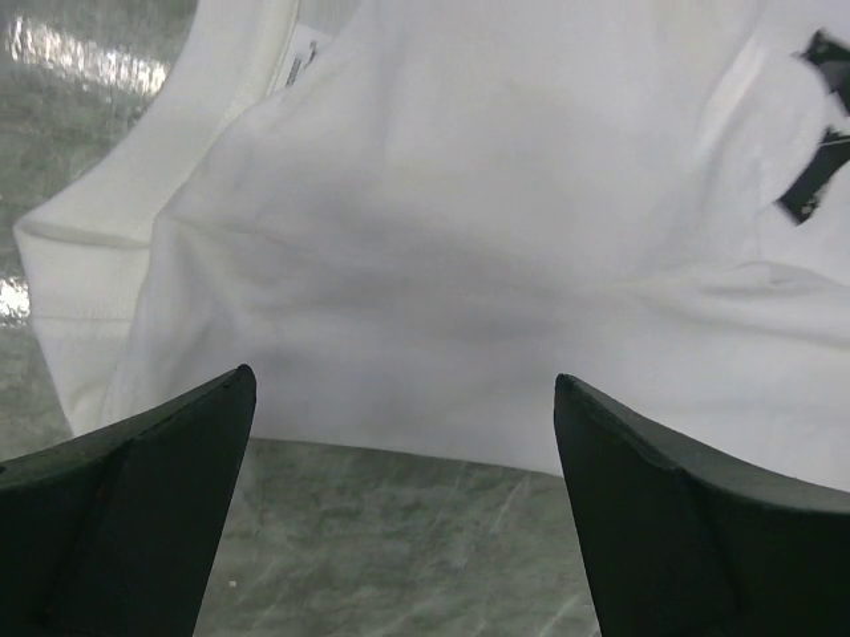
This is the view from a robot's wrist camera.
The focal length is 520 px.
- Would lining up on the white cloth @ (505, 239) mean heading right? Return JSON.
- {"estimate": true}
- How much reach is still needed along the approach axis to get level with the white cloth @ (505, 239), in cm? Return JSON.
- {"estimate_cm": 7.2}
